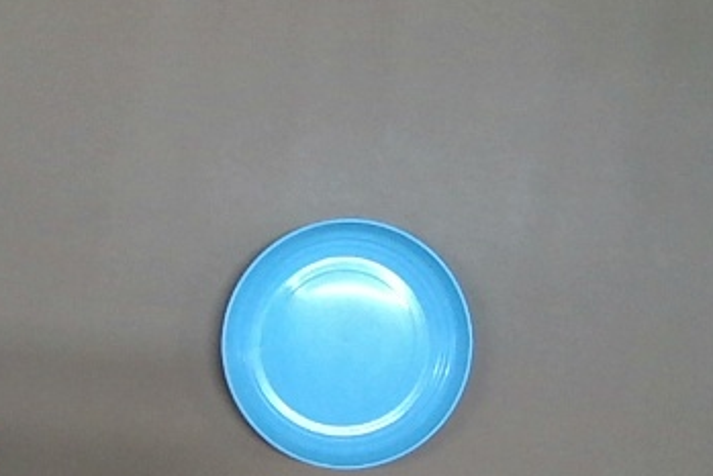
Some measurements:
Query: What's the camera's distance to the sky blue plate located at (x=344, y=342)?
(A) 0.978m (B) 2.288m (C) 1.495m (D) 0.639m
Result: D
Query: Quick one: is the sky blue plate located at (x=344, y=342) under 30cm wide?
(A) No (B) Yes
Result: B
